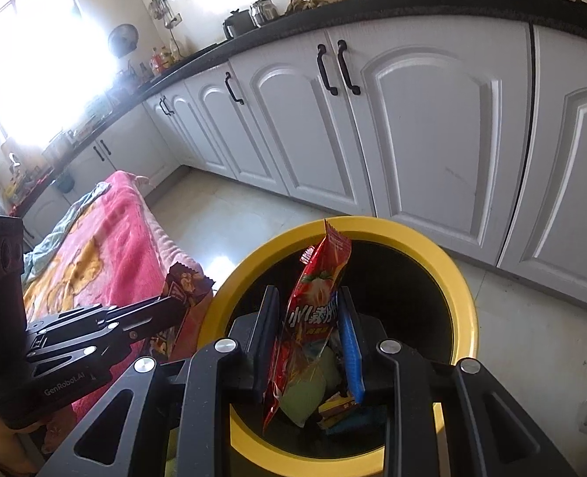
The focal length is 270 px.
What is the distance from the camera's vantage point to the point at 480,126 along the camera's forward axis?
365 millimetres

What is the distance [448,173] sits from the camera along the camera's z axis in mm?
499

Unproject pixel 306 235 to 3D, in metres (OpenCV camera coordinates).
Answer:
(0.015, -0.003, 0.319)

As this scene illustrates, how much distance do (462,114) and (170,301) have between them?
0.52 meters

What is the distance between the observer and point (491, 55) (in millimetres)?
254

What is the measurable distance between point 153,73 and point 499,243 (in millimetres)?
2551

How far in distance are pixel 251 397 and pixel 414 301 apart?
0.26m

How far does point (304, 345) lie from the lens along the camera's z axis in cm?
11.2

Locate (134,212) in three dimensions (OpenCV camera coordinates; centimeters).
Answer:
(-30.2, -4.7, 44.3)

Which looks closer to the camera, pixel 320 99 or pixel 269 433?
pixel 269 433

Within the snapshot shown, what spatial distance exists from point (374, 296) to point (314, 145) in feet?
1.76

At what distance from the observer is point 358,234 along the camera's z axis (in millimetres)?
296

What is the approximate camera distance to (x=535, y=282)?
50.3cm

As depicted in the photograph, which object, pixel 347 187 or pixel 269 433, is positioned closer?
pixel 269 433

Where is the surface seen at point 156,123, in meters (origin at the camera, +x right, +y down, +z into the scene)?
(-0.961, -0.785, 1.572)

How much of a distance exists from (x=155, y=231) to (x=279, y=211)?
845 mm

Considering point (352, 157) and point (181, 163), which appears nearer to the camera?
point (352, 157)

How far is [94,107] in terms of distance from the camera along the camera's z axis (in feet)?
5.17

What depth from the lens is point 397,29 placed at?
0.33 m

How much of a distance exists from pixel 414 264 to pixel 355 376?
0.21 metres

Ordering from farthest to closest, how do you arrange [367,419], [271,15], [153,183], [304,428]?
[153,183] → [271,15] → [367,419] → [304,428]

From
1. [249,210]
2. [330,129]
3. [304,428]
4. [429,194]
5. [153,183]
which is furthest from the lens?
[153,183]

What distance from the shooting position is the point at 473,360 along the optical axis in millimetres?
66
